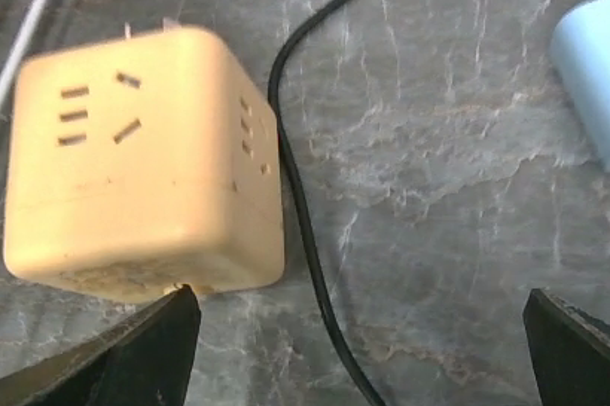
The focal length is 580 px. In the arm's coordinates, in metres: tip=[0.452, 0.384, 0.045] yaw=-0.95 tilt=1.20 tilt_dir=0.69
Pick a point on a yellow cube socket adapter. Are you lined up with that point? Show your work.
Yellow cube socket adapter: at (142, 194)
Where the gripper would land if lowered vertically: (376, 320)
Offset right in the picture ≈ -0.043 m
Offset up in the picture ≈ 0.020 m
Picture right, in the arm's axes = (cos(yaw), sin(yaw)) = (cos(-0.95), sin(-0.95)) = (0.582, -0.813)
Picture up, in the arm's axes = (-sin(yaw), cos(yaw)) = (0.813, 0.582)
Move = offset right × picture right + offset up × picture up = -0.043 × (0.582, -0.813) + 0.020 × (0.813, 0.582) = (-0.009, 0.047) m
New position = tip + move = (0.452, 0.384) + (-0.009, 0.047) = (0.443, 0.431) m
Distance to move = √((-0.009)² + 0.047²) = 0.048 m
Lined up (within 0.02 m)? 0.048 ≥ 0.02, so no
